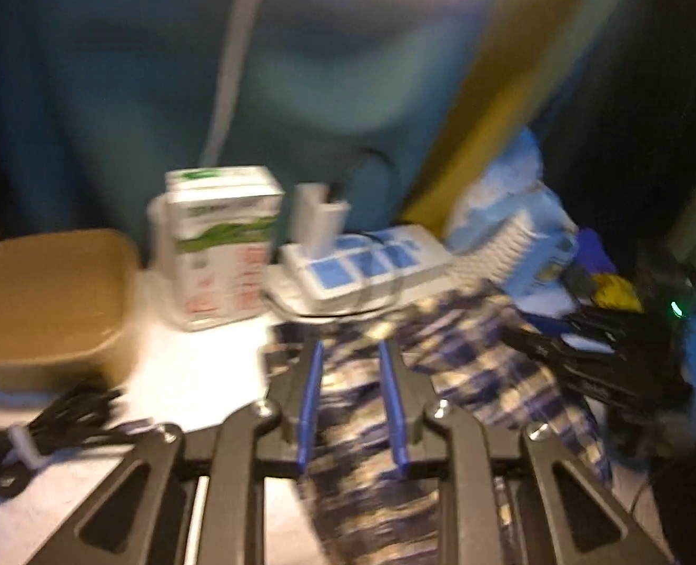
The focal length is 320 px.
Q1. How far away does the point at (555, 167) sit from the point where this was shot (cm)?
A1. Around 75.8 cm

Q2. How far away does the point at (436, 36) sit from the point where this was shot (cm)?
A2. Around 15.9 cm

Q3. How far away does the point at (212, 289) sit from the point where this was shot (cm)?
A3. Around 20.1 cm

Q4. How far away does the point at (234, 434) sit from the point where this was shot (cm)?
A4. Around 6.8 cm

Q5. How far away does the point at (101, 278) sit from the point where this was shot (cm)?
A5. Around 17.8 cm

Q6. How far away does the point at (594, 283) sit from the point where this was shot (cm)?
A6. Around 37.9 cm

